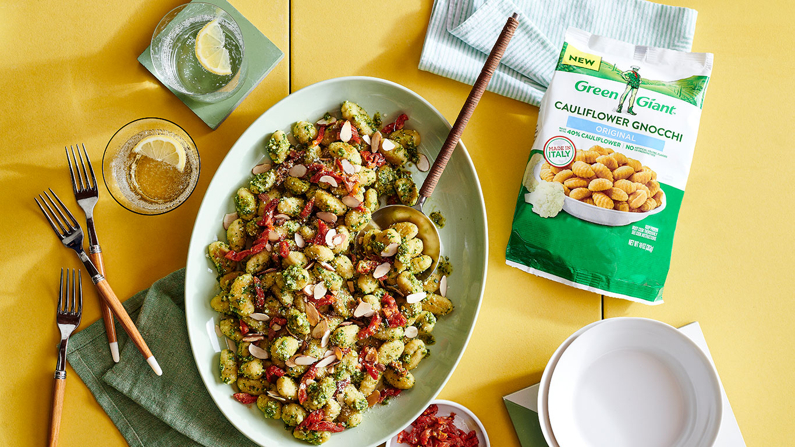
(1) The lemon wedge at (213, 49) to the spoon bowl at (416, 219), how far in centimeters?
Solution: 24.5 cm
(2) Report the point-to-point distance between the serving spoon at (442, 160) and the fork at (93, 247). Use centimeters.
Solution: 33.0 cm
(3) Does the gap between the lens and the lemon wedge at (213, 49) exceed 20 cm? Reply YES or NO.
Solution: YES
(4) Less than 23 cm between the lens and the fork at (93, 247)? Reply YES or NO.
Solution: NO
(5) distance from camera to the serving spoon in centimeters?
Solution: 51.4 cm
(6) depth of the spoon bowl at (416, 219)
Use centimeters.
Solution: 53.9 cm
